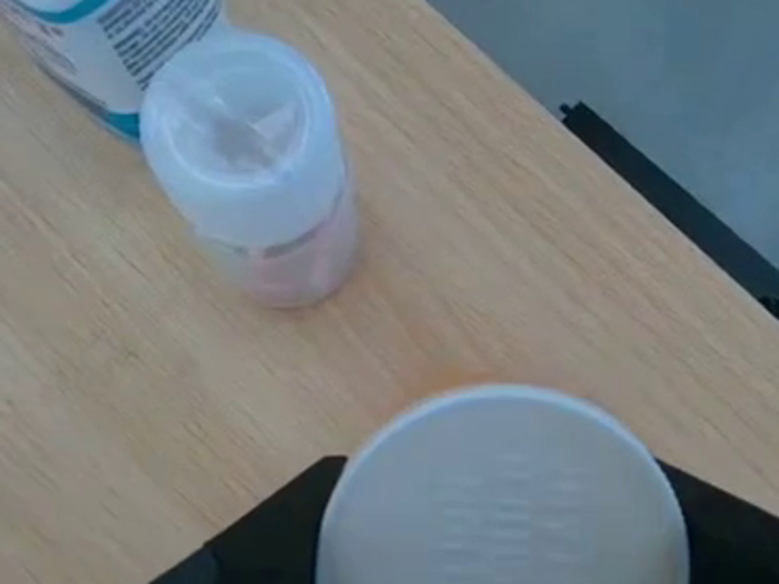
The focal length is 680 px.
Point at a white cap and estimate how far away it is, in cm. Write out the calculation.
Position in the image: (242, 147)
Edges: (163, 186), (326, 95)
Size in pixels = √((326 − 163)² + (186 − 95)²) = 187 px
Real size ≈ 3.0 cm
Depth = focal length × real size ÷ size in pixels = 680 × 3.0 ÷ 187 = 10.9 cm
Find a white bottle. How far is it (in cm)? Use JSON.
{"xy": [100, 37], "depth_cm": 13.0}
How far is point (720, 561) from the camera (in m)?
0.077
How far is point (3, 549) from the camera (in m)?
0.152
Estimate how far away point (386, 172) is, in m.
0.169
